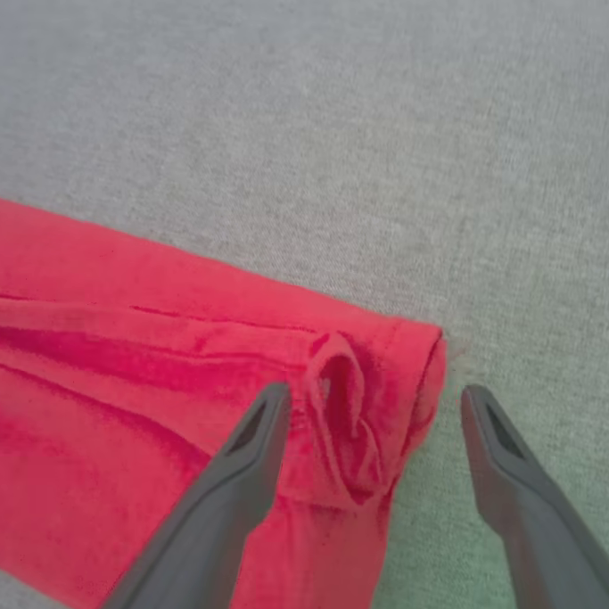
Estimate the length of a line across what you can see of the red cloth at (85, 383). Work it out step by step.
Real size ≈ 12.2 cm
Endpoints: (26, 583), (129, 236)
Size in the image = √((129 − 26)² + (583 − 236)²) = 362 px
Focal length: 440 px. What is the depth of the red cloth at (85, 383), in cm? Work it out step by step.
Depth = focal length × real size / size in the image = 440 × 12.2 / 362 = 14.8 cm
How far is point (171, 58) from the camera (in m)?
0.215
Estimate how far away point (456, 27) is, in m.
0.217
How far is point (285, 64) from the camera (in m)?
0.208
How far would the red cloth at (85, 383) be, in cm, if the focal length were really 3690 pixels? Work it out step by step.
Depth = focal length × real size / size in the image = 3690 × 12.2 / 362 = 124.4 cm
